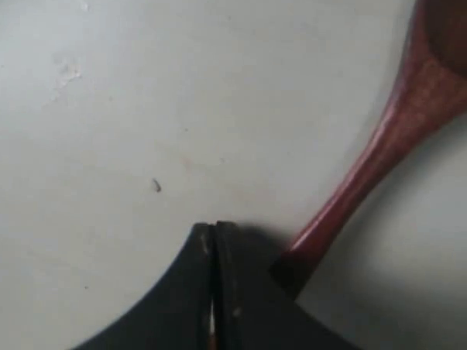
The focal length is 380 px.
Prompt: Sideways move to line up with the reddish wooden spoon, please.
Response: right by 5.5 centimetres

Prompt: The reddish wooden spoon is how far from the camera?
Response: 10.0 centimetres

